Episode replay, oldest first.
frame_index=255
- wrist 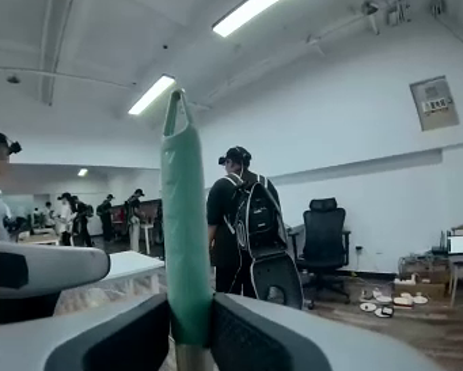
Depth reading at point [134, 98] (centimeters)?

About 347 cm.

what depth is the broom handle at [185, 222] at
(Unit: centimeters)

About 10 cm.

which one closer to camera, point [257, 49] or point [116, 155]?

Point [257, 49].

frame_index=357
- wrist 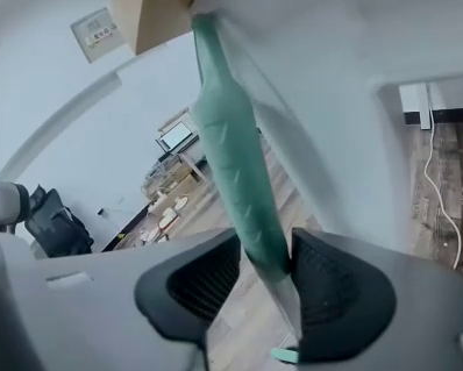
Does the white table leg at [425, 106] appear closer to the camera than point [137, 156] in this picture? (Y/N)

Y.

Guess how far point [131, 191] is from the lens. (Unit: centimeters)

About 192 cm.

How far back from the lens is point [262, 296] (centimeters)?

About 67 cm.

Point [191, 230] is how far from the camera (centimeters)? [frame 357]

About 129 cm.

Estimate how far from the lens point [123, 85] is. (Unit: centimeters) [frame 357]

About 158 cm.

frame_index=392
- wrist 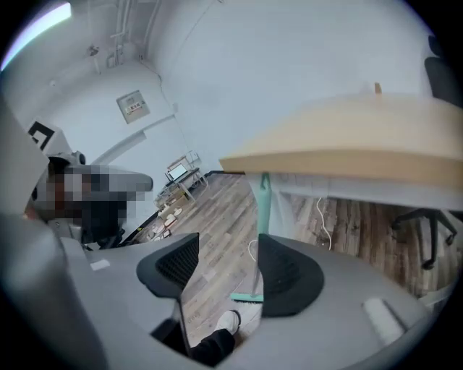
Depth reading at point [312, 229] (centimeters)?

About 61 cm.

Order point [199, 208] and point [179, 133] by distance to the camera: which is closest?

Point [199, 208].

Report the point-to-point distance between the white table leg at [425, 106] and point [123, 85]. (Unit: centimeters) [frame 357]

About 247 cm.

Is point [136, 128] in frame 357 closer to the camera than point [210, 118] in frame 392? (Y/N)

N.

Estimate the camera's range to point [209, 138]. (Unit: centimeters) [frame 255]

About 388 cm.

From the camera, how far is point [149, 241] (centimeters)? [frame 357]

About 151 cm.

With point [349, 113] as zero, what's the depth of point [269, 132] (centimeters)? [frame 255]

About 71 cm.

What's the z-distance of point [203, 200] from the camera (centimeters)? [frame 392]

About 157 cm.

